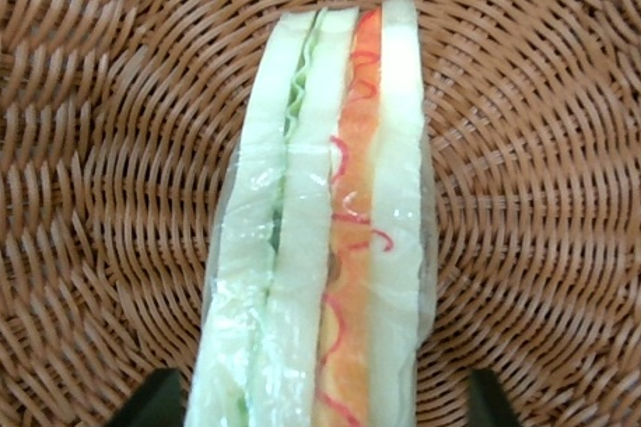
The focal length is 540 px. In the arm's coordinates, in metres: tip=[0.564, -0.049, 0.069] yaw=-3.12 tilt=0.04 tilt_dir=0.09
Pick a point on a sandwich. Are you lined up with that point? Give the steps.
Sandwich: pixel (323, 286)
Where the gripper would land: (328, 382)
Error right in the picture ≈ 0.004 m
Error up in the picture ≈ 0.042 m
Picture right, in the arm's axes = (cos(yaw), sin(yaw)) = (cos(-3.12), sin(-3.12)) = (-1.000, -0.022)
Picture up, in the arm's axes = (-sin(yaw), cos(yaw)) = (0.022, -1.000)
Move = error right × picture right + error up × picture up = 0.004 × (-1.000, -0.022) + 0.042 × (0.022, -1.000) = (-0.003, -0.042) m
Goal = tip + move = (0.564, -0.049) + (-0.003, -0.042) = (0.561, -0.091) m
Distance to move = √((-0.003)² + (-0.042)²) = 0.042 m
Lined up (within 0.02 m)? 0.042 ≥ 0.02, so no
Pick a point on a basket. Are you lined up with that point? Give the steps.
Basket: pixel (617, 174)
Where the gripper would land: (328, 382)
Error right in the picture ≈ 0.104 m
Error up in the picture ≈ 0.058 m
Picture right, in the arm's axes = (cos(yaw), sin(yaw)) = (cos(-3.12), sin(-3.12)) = (-1.000, -0.022)
Picture up, in the arm's axes = (-sin(yaw), cos(yaw)) = (0.022, -1.000)
Move = error right × picture right + error up × picture up = 0.104 × (-1.000, -0.022) + 0.058 × (0.022, -1.000) = (-0.103, -0.060) m
Goal = tip + move = (0.564, -0.049) + (-0.103, -0.060) = (0.461, -0.109) m
Distance to move = √((-0.103)² + (-0.060)²) = 0.119 m
Lined up (within 0.02 m)? 0.119 ≥ 0.02, so no
